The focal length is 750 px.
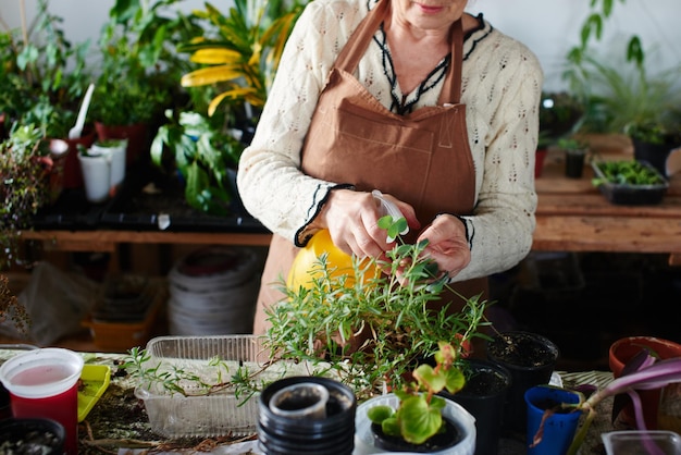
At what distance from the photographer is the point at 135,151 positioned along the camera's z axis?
9.31 feet

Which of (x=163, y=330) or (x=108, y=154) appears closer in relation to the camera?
(x=108, y=154)

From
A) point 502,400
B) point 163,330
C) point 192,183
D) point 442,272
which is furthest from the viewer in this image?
point 163,330

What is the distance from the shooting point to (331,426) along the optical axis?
92 centimetres

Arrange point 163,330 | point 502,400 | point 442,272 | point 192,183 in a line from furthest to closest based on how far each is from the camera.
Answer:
point 163,330
point 192,183
point 442,272
point 502,400

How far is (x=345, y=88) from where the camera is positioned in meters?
1.64

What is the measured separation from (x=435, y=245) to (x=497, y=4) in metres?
2.00

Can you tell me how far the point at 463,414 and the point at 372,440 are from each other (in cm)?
13

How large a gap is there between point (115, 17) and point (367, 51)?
1.52m

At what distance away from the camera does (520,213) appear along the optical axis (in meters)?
1.65

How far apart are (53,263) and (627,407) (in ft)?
8.65

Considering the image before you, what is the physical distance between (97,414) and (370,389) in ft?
1.61

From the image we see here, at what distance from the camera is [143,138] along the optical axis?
285cm

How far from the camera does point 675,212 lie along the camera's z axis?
2518mm

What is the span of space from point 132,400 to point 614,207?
181 cm

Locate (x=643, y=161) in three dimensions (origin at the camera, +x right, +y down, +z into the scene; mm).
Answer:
(1144, -249, 2828)

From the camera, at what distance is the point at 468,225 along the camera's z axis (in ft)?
5.03

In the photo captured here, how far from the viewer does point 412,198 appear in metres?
1.64

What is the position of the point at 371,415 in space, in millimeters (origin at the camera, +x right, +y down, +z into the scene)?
(43, 260, 1039)

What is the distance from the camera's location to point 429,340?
114 cm

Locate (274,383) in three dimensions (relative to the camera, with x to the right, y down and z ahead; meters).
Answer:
(-0.09, 0.21, 1.00)

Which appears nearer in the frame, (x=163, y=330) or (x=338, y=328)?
(x=338, y=328)
